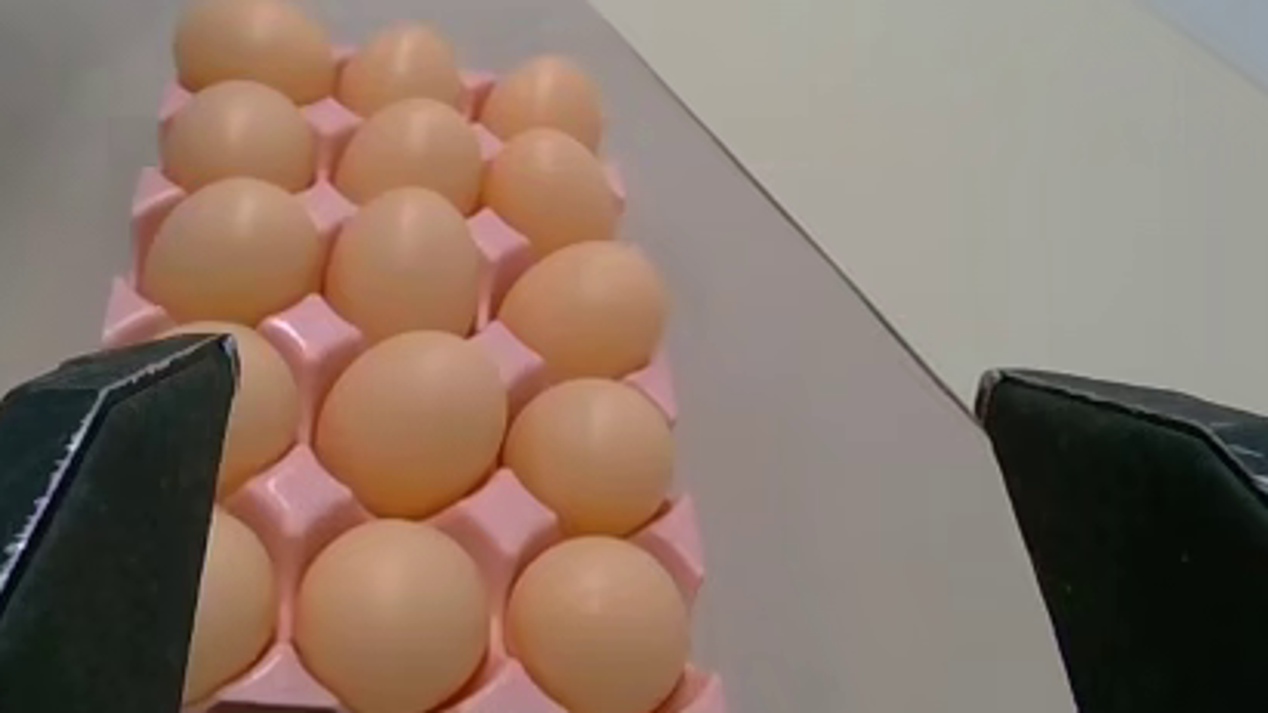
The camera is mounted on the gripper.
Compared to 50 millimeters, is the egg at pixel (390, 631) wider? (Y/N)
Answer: N.
